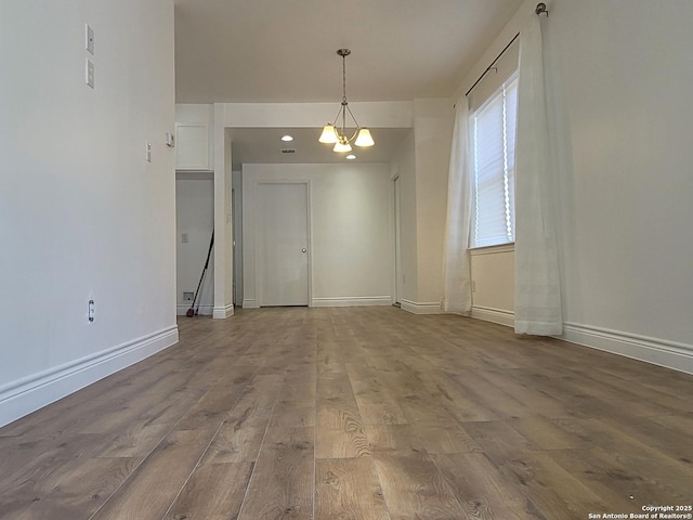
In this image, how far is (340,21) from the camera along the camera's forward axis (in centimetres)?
360

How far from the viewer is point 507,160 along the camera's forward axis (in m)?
3.94

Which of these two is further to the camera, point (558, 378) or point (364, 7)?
point (364, 7)

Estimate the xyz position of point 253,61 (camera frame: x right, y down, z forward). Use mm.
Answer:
(-875, -1879, 4281)

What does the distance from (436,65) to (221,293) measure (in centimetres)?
339

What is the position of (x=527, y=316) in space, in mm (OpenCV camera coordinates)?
(1210, 379, 3021)

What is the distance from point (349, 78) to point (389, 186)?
2510mm

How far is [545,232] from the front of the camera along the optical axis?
2.98 meters

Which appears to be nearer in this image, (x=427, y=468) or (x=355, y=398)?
(x=427, y=468)

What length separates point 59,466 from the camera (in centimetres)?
109

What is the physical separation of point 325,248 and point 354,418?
222 inches

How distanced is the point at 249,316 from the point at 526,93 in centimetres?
378

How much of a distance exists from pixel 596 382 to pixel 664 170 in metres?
1.05

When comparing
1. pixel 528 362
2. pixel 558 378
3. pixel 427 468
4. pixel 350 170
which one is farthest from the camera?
pixel 350 170

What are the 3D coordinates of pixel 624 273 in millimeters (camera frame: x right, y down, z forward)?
(1462, 71, 2383)

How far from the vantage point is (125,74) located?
2457 millimetres

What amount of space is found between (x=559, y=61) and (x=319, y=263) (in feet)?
15.2

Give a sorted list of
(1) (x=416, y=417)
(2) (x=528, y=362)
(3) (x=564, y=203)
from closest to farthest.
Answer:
(1) (x=416, y=417) < (2) (x=528, y=362) < (3) (x=564, y=203)

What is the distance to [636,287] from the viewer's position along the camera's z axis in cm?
229

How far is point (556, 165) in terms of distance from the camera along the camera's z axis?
301 cm

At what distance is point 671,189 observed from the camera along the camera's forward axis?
205 cm

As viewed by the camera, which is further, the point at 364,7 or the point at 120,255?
the point at 364,7

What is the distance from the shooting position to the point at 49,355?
1.68m
